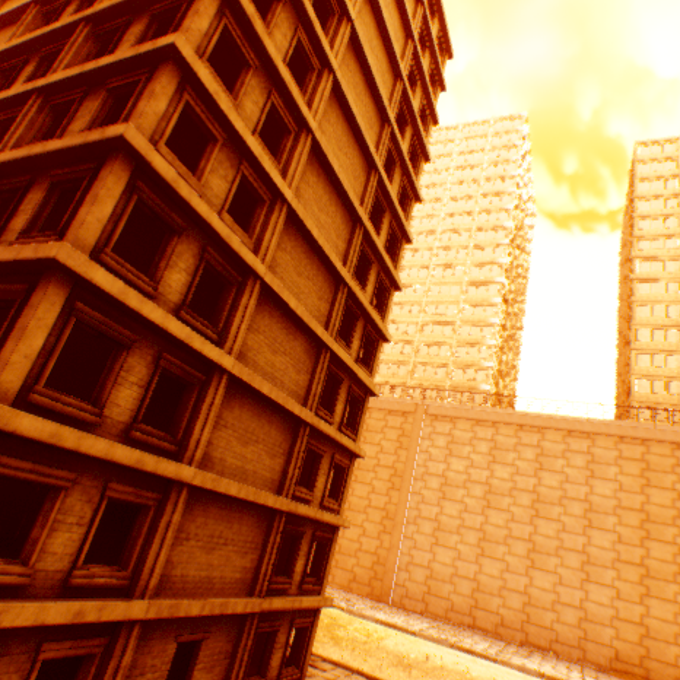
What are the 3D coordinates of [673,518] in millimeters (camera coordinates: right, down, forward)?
(25612, 13725, 34767)

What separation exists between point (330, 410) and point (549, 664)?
25.4 meters

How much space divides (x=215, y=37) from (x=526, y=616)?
4181 centimetres

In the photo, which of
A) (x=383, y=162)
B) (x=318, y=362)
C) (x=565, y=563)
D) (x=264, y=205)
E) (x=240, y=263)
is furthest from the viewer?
(x=565, y=563)

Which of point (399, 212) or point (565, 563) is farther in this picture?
point (565, 563)

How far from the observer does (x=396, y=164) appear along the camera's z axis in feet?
79.3

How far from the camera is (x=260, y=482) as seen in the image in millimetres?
15185

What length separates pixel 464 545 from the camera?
39.9 m

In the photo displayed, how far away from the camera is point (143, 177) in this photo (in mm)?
10896

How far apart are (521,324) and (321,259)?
222 ft

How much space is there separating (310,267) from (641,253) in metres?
52.7

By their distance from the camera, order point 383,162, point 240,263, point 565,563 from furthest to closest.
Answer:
point 565,563, point 383,162, point 240,263

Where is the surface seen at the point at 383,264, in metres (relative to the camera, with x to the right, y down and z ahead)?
(2.14, -3.66, 22.91)

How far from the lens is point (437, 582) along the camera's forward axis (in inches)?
1555

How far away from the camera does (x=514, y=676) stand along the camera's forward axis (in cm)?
2471

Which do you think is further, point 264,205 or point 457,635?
point 457,635

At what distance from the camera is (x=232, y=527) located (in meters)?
14.1

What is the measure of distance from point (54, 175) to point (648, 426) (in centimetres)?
4357

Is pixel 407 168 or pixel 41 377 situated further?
pixel 407 168

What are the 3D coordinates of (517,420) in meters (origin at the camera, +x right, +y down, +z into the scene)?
(16.45, 7.52, 42.56)

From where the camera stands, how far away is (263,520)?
50.5 feet

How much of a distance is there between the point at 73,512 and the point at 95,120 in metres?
9.29

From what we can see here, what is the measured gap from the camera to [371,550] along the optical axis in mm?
42934
